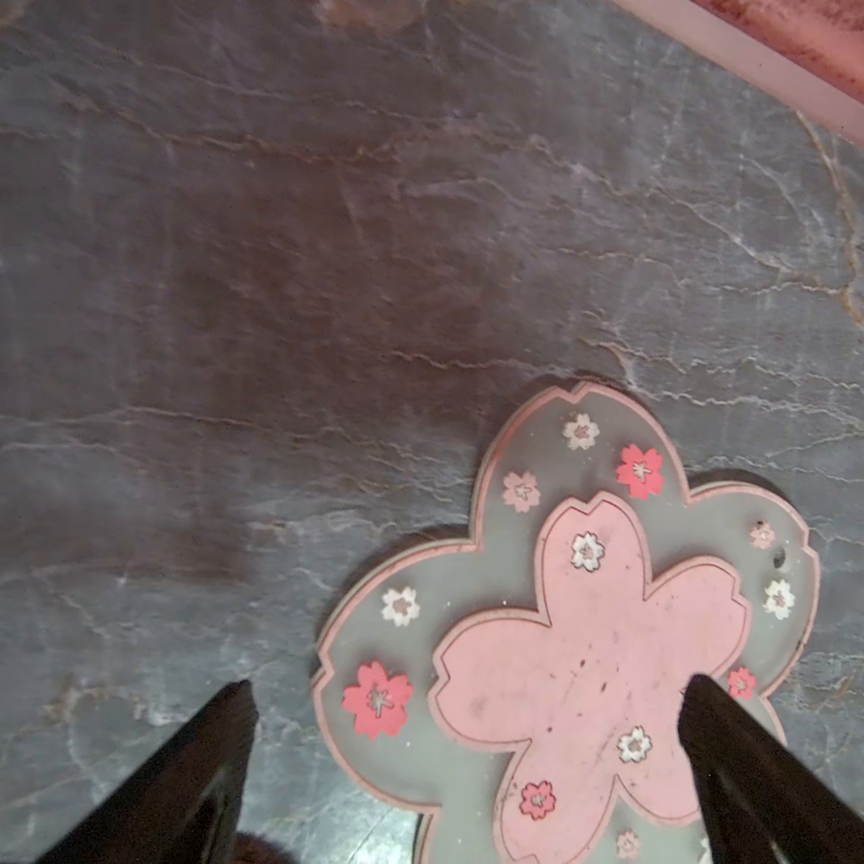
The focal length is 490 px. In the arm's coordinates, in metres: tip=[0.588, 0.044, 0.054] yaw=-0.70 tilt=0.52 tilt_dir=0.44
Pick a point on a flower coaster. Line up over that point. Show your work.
Flower coaster: pixel (513, 652)
Where the gripper would land: (432, 634)
Error right in the image ≈ 0.023 m
Error up in the image ≈ -0.007 m
Image right, in the arm's axes = (cos(yaw), sin(yaw)) = (cos(-0.70), sin(-0.70)) = (0.765, -0.644)
Image up, in the arm's axes = (-sin(yaw), cos(yaw)) = (0.644, 0.765)
Move = error right * image right + error up * image up = 0.023 * (0.765, -0.644) + (-0.007) * (0.644, 0.765) = (0.013, -0.020) m
New position = tip + move = (0.588, 0.044) + (0.013, -0.020) = (0.601, 0.024) m
Length of the move = sqrt(0.013^2 + (-0.020)^2) = 0.024 m
Lined up before the move (within 0.02 m)? 0.024 >= 0.02, so no
